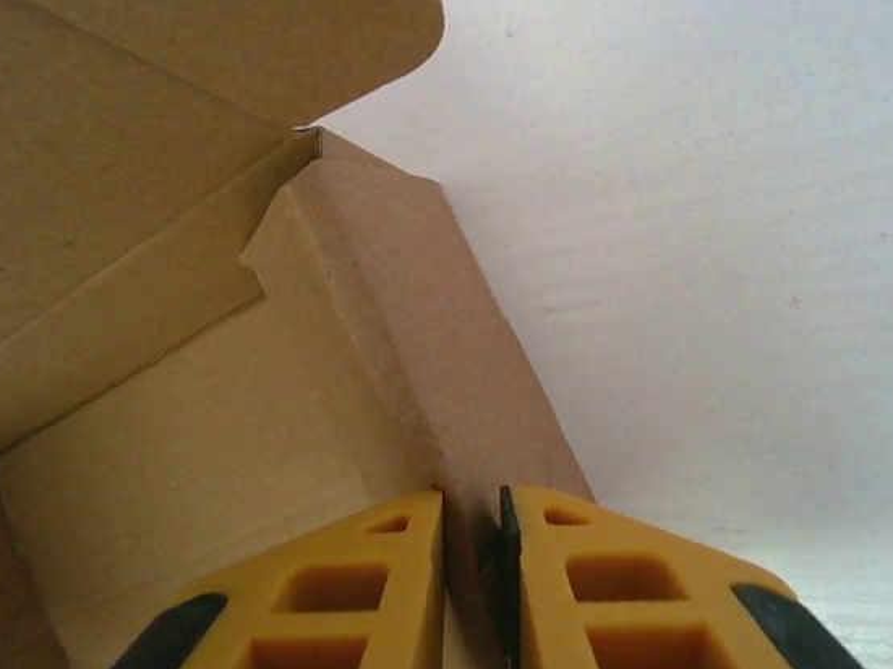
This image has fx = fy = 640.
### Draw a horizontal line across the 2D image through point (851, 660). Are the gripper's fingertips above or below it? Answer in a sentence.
The gripper's fingertips appear above point (851, 660) in the 2D image.

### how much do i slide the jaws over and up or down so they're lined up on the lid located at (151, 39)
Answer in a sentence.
Depth aside, aligning with the lid located at (151, 39) needs a move of 0.034m to the left and 0.067m up.

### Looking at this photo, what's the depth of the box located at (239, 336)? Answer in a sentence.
Measured from the camera, the box located at (239, 336) is 0.140m away.

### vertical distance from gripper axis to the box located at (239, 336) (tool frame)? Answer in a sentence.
From the hand camera's perspective, the box located at (239, 336) is offset from the gripper centerline by 0.001m up.

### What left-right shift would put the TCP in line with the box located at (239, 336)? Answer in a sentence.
For the fingers to line up with the box located at (239, 336), the hand should shift 0.055m to the left.

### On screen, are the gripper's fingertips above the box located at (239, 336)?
No.

